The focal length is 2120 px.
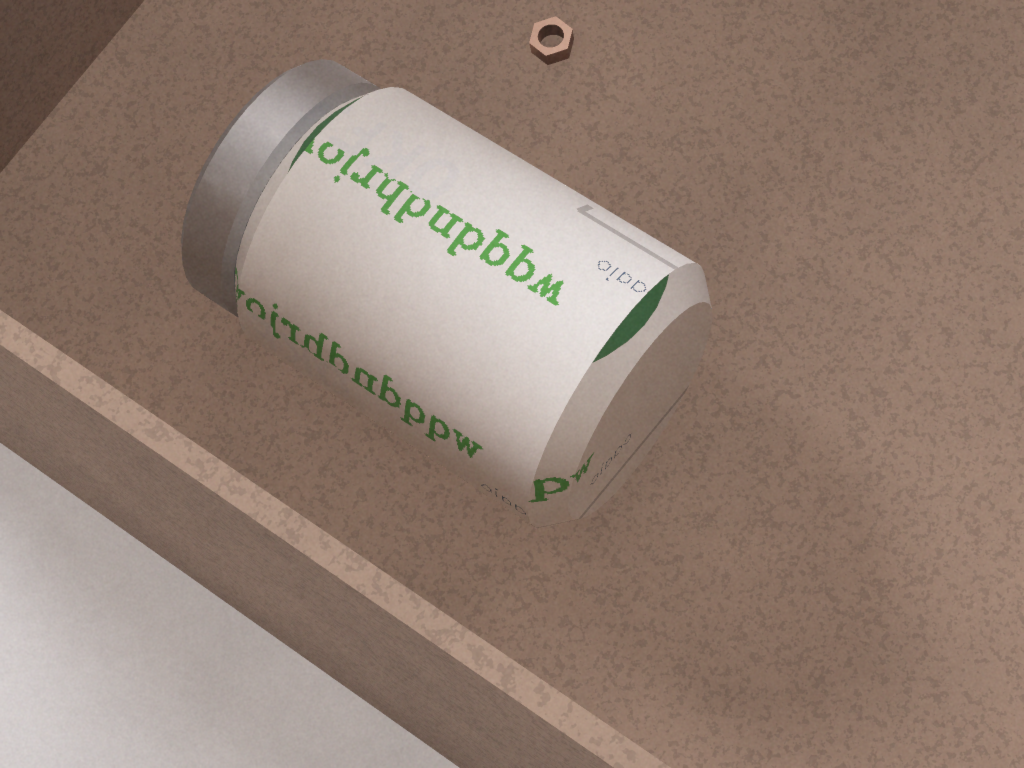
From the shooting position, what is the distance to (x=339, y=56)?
0.528 metres

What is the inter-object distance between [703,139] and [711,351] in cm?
5.5

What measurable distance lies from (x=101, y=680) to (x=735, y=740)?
5.65 inches

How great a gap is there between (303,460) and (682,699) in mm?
104

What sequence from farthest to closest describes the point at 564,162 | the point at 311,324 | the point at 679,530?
the point at 564,162 → the point at 679,530 → the point at 311,324

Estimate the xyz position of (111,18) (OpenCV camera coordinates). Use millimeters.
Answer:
(-100, -92, 532)

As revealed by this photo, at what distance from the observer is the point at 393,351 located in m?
0.438

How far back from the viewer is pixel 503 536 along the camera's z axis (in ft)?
1.574

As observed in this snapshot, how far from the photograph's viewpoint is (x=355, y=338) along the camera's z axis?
44.2 cm

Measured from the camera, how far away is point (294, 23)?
533mm

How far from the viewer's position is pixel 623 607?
471 millimetres

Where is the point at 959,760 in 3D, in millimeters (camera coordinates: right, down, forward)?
(95, 80, 451)

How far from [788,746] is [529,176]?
0.134 metres

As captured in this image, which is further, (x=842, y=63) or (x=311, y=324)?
(x=842, y=63)

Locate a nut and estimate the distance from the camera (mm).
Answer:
[548,30], 522 mm

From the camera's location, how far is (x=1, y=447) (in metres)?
0.504

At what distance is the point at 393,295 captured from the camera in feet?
1.428

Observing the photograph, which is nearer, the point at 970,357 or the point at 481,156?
the point at 481,156
